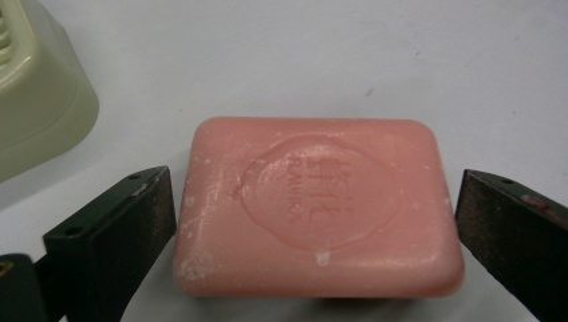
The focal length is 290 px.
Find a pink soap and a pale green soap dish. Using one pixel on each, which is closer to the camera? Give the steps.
Pink soap: at (316, 218), depth ≈ 7.4 cm
Pale green soap dish: at (48, 97), depth ≈ 9.8 cm
Depths: 7.4 < 9.8
Closer to the camera: pink soap
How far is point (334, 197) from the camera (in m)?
0.076
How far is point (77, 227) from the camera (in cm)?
5.7
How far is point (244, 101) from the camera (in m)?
0.126
